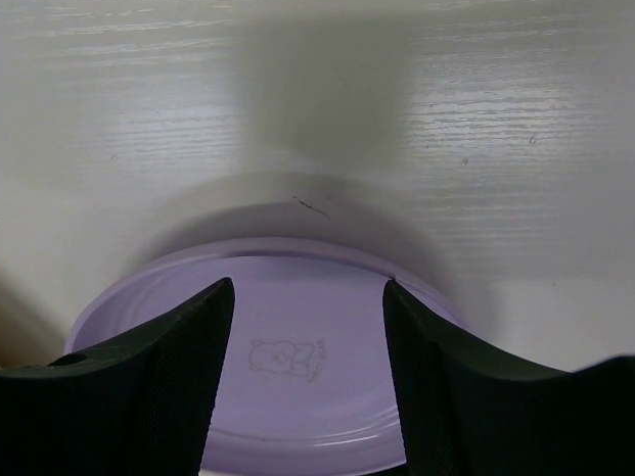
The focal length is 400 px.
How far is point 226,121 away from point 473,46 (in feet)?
0.257

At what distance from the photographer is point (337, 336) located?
209 mm

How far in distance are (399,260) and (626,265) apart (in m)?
0.097

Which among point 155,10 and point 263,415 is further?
point 263,415

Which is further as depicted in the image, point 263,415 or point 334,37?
point 263,415

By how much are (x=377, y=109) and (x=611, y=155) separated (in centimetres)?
8.2

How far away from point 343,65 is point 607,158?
96 mm

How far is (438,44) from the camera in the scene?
0.369ft

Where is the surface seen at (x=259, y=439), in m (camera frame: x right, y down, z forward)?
(-0.039, 0.135, 0.269)

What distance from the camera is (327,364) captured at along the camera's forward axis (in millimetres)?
225

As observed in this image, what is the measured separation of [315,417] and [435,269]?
0.143m

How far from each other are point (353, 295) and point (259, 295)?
0.146 ft

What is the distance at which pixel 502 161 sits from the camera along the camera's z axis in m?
0.137

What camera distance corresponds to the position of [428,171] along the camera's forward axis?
0.141 meters

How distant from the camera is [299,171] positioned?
14.3 cm

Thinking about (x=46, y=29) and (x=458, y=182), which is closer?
(x=46, y=29)

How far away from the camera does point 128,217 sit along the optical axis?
161 millimetres

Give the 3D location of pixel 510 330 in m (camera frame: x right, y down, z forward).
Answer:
(0.098, 0.047, 0.202)

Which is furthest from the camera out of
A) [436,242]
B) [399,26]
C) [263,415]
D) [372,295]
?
[263,415]

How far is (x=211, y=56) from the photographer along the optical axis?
0.118m

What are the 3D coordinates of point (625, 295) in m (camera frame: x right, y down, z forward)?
(0.142, 0.027, 0.181)

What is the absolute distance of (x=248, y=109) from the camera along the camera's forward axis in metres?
0.128

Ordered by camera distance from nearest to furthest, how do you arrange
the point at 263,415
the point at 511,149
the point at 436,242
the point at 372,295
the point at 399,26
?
the point at 399,26, the point at 511,149, the point at 436,242, the point at 372,295, the point at 263,415
